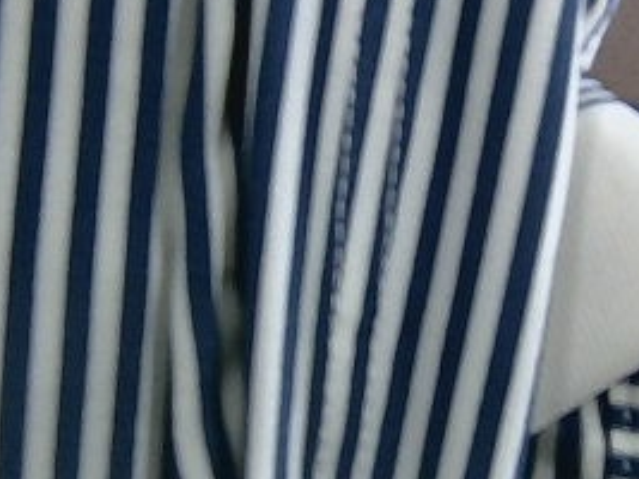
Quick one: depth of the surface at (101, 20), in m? 0.132 m
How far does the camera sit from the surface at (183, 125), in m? 0.133 m
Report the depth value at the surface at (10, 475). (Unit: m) 0.131 m
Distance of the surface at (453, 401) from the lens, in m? 0.135 m
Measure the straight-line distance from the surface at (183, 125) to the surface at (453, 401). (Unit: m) 0.046 m
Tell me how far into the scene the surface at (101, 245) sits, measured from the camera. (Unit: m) 0.132 m
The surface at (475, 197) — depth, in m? 0.134 m
